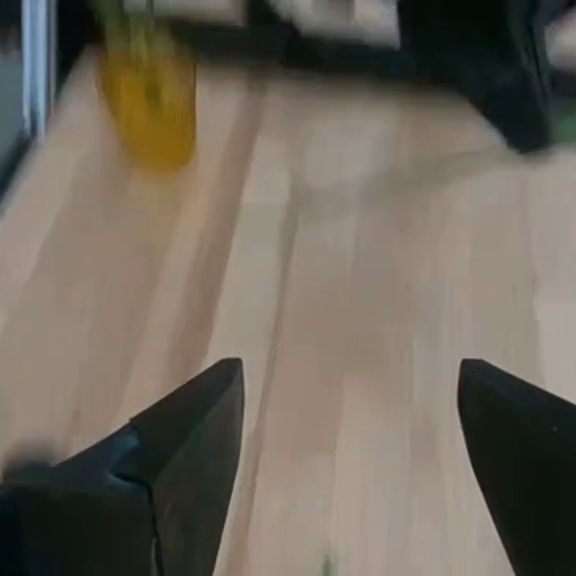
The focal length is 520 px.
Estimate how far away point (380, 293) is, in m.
0.39
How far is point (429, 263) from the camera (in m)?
0.40
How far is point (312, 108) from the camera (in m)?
0.49
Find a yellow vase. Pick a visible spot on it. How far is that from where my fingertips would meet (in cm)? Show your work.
Where the fingertips would meet: at (355, 379), depth ≈ 10.9 cm
Yellow vase: at (148, 69), depth ≈ 37.1 cm
Ahead = object depth − fingertip depth = 37.1 − 10.9 = 26.2 cm
Right of the fingertips ≈ -12.4 cm
Down from the fingertips ≈ -17.8 cm
Distance = √(ahead² + right² + down²) = √(26.2² + (-12.4)² + (-17.8)²) = 34.0 cm
